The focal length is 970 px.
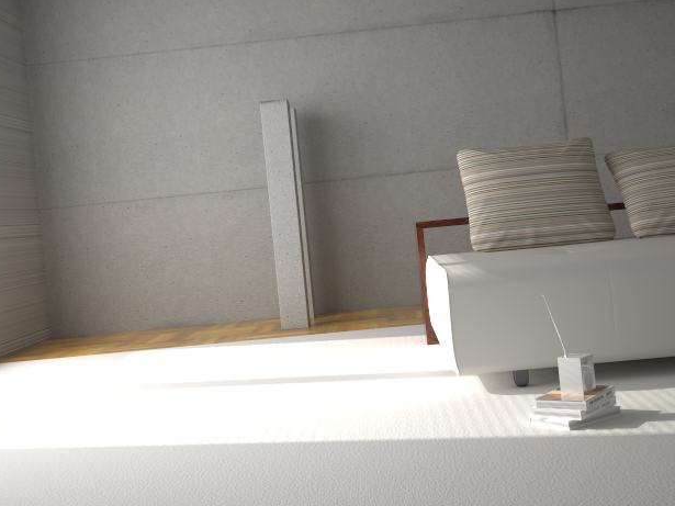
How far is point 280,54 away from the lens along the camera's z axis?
8.02 metres

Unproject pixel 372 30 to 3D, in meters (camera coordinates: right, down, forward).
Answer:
(0.29, -1.85, 7.98)

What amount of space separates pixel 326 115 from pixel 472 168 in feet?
8.84

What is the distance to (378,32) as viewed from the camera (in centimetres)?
798

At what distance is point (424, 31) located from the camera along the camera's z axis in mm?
7962

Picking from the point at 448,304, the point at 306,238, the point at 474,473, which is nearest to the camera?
the point at 474,473

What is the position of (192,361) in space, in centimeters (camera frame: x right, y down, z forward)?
(-88, 66, 595)

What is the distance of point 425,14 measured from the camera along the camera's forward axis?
7953mm

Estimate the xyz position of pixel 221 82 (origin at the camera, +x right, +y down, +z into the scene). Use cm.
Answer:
(-97, -142, 805)

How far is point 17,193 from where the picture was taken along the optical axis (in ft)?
25.2

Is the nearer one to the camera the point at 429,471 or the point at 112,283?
the point at 429,471

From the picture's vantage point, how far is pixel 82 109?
812cm

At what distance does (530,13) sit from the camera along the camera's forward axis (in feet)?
26.0

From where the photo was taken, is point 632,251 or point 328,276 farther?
point 328,276

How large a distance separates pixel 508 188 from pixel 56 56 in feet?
14.7

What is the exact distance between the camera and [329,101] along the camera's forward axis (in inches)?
316

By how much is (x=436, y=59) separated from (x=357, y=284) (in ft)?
6.49

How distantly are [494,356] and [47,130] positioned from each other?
5325 millimetres

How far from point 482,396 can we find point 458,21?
4.66m

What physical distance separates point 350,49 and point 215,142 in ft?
4.47

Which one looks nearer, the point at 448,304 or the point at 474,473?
the point at 474,473

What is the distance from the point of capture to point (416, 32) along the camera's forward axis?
7.96m

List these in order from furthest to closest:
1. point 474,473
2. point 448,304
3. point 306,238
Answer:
point 306,238 → point 448,304 → point 474,473
